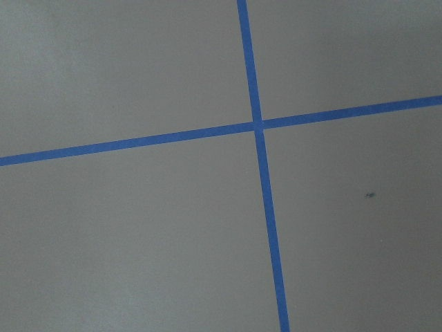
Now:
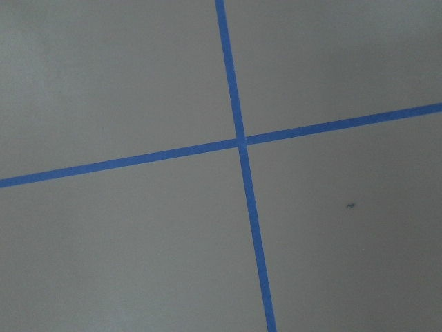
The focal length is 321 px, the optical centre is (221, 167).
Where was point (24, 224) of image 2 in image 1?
[29, 204]
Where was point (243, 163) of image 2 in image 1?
[259, 148]
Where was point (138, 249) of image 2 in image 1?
[147, 233]
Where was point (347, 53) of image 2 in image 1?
[371, 36]
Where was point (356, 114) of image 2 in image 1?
[378, 100]
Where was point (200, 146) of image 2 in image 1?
[215, 128]
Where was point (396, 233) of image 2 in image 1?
[414, 224]
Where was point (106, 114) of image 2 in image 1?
[118, 92]
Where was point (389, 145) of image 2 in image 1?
[410, 133]
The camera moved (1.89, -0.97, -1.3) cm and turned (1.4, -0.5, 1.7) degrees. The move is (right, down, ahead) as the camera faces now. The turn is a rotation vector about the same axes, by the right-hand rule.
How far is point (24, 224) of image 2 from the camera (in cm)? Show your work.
Match in image 1: (29, 204)
Lens distortion: small
With the camera's turn undone = (29, 204) rotated by (-1.4, 0.5, -1.7) degrees = (33, 217)
Disparity in x = 33 - 24 = 9 px, too small to triangulate
Estimated depth ≈ 38.3 cm
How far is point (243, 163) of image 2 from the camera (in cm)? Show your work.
Match in image 1: (259, 148)
Lens distortion: small
With the camera's turn undone = (259, 148) rotated by (-1.4, 0.5, -1.7) degrees = (261, 155)
Disparity in x = 261 - 243 = 18 px
Pixels from centre = 261 - 221 = 40 px
Depth = (focal length · move right - pixels from centre · move ahead) / disparity = (321 · 1.89 - 40 · (-1.3)) / 18 = (606.69 - (-52)) / 18 = 658.69 / 18 = 36.6 cm
